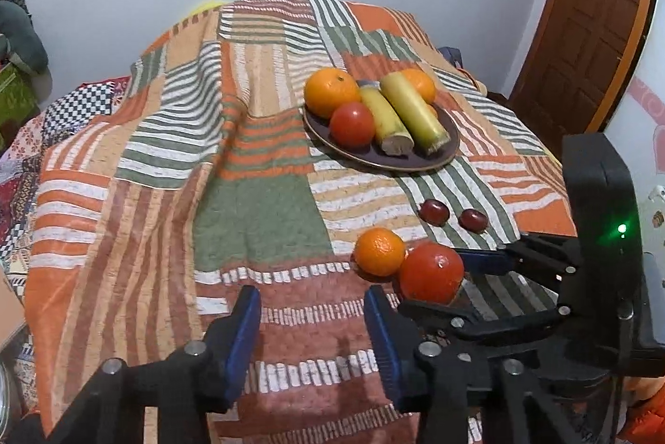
Looking through the camera, how would the patchwork cloth seen at (203, 190) have to move, left/right, up/down and forward/back, to end up at the dark plate seen at (372, 156)?
=> 15 centimeters to the right; 4 centimeters up; 7 centimeters forward.
What displacement of the small orange seen at (379, 249), in camera-frame left/right, up/down and forward/back, would make it coincide with the patchwork cloth seen at (203, 190)?
=> 14 centimeters to the left; 4 centimeters up; 4 centimeters forward.
Fingers open to 2 centimeters. Is the small orange seen at (379, 249) too wide for them? Reply YES or NO.
=> YES.
